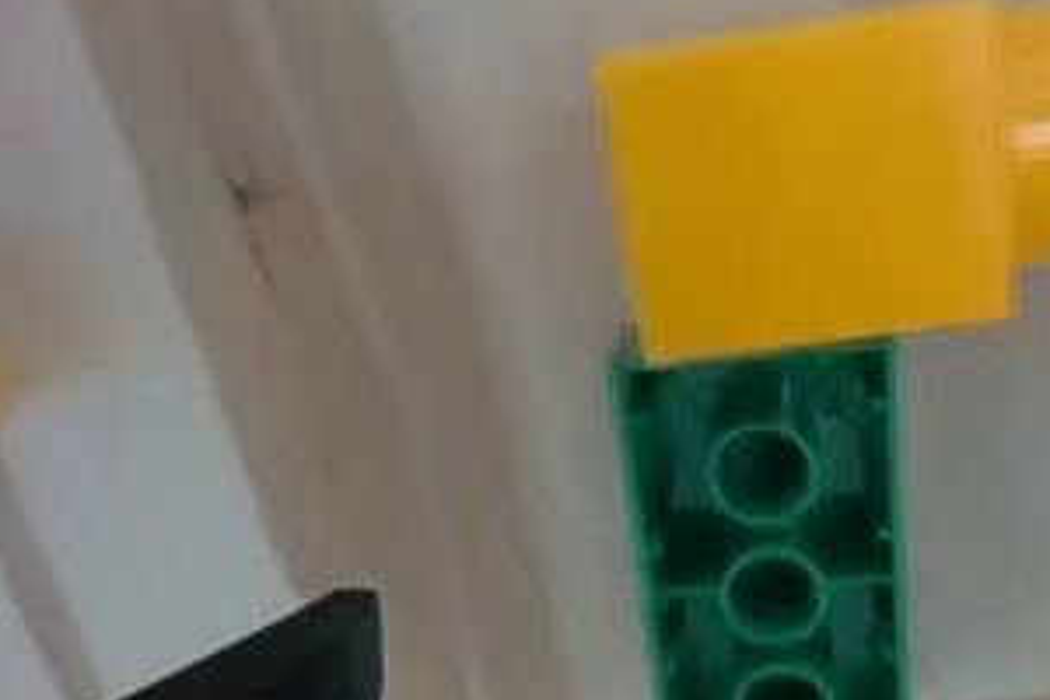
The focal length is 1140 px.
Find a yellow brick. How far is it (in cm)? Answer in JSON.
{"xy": [897, 159], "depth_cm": 10.9}
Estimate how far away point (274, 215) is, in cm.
14.8
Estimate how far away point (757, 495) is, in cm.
13.4
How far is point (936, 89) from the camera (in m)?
0.107
